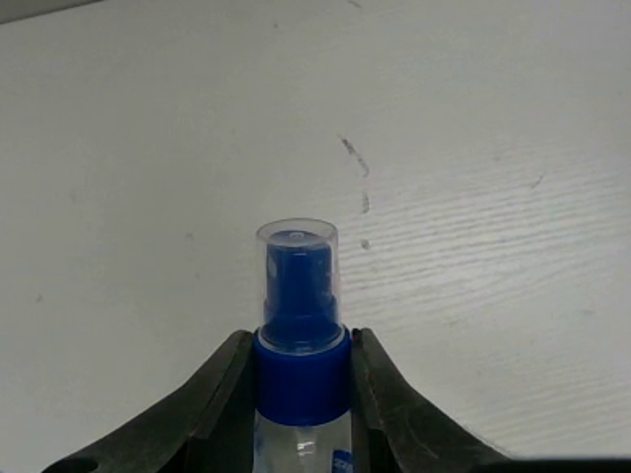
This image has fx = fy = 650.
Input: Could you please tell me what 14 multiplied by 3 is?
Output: 14 multiplied by 3 is 42.
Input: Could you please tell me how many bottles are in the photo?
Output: Just one.
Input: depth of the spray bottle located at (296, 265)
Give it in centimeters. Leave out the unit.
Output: 13.1
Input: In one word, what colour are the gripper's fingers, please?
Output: Black
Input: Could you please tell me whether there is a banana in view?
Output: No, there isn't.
